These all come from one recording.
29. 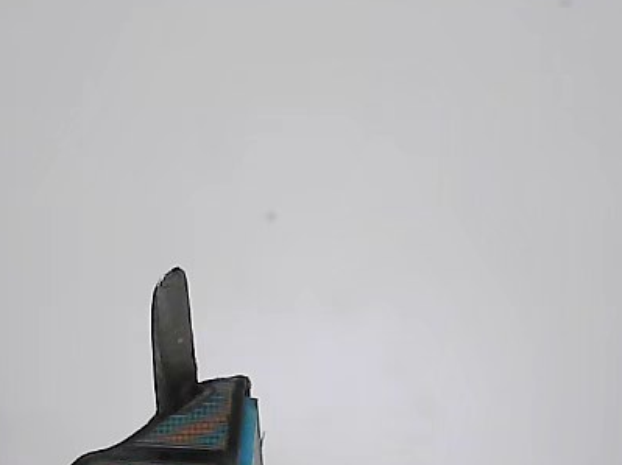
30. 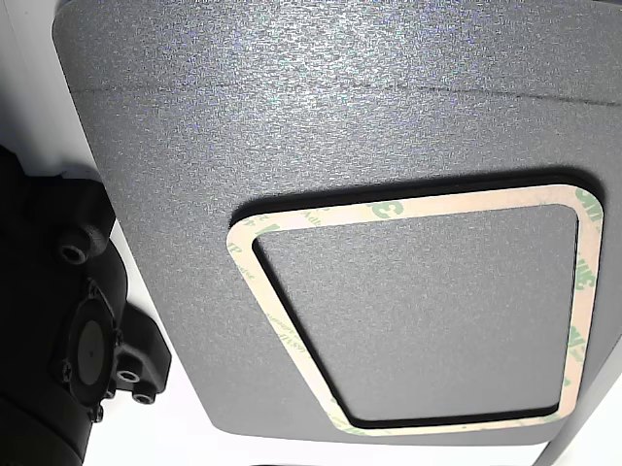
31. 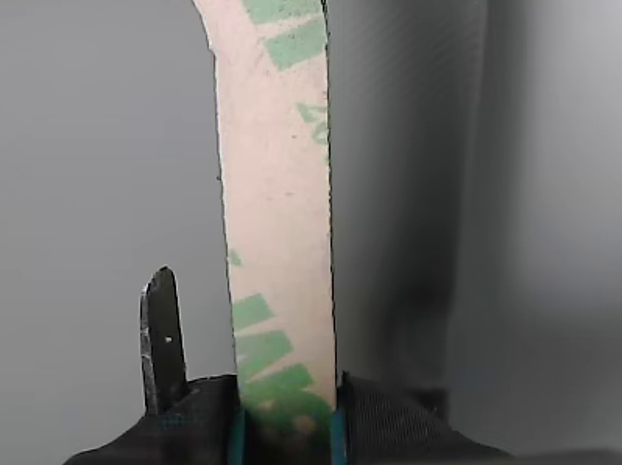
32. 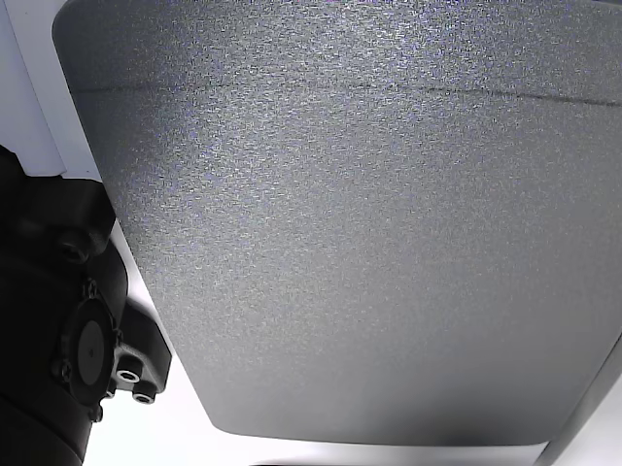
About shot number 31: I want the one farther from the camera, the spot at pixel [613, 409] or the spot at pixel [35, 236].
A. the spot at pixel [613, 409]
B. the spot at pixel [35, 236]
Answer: A. the spot at pixel [613, 409]
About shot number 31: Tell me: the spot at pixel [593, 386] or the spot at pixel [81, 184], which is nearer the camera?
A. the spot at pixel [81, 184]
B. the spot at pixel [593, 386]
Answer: A. the spot at pixel [81, 184]
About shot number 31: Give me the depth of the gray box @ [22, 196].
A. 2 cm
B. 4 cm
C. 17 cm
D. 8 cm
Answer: C. 17 cm
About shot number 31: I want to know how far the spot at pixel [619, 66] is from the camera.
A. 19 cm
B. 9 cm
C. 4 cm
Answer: A. 19 cm
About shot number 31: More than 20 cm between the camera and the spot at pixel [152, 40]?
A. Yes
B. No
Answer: B. No
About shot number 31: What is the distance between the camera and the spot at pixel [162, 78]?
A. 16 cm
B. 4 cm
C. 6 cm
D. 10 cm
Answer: A. 16 cm
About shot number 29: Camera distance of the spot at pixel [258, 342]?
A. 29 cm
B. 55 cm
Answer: A. 29 cm
